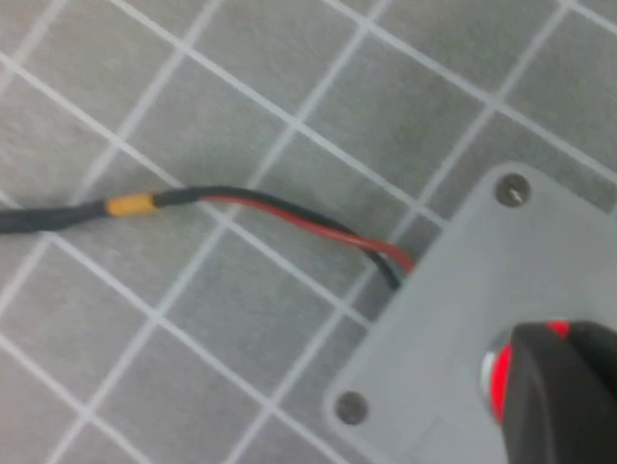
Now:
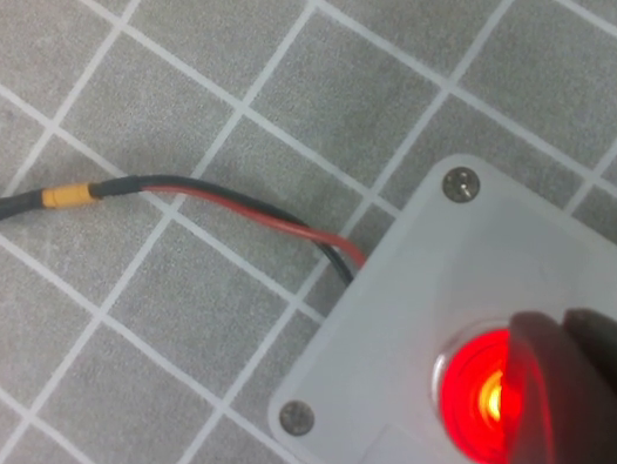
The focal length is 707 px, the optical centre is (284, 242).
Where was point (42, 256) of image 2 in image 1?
[104, 262]
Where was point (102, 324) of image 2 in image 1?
[158, 326]
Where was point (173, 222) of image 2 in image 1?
[227, 230]
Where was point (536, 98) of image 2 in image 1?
[578, 114]
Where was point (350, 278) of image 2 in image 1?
[396, 284]
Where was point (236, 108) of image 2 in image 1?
[290, 124]
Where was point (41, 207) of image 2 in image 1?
[105, 216]
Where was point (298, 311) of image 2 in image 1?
[345, 316]
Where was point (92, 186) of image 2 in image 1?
[152, 196]
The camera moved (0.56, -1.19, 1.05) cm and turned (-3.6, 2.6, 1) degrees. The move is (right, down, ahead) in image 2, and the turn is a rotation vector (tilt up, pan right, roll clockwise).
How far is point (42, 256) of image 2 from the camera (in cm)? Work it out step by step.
Match in image 1: (104, 262)
Lens distortion: small
Without the rotation = (104, 262) rotated by (3.6, -2.6, -1) degrees = (69, 221)
Shift in y = 221 - 256 = -35 px
Pixels from centre = 221 - 242 = -21 px
Depth = (focal length × move down - pixels from centre × move ahead) / shift = (707 × (-1.19) - (-21) × 1.05) / (-35) = (-841.33 - (-22.05)) / (-35) = -819.28 / (-35) = 23.4 cm
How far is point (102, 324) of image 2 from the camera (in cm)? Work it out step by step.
Match in image 1: (158, 326)
Lens distortion: small
Without the rotation = (158, 326) rotated by (3.6, -2.6, -1) degrees = (127, 284)
Shift in y = 284 - 324 = -40 px
Pixels from centre = 284 - 242 = 42 px
Depth = (focal length × move down - pixels from centre × move ahead) / shift = (707 × (-1.19) - 42 × 1.05) / (-40) = (-841.33 - 44.1) / (-40) = -885.43 / (-40) = 22.1 cm
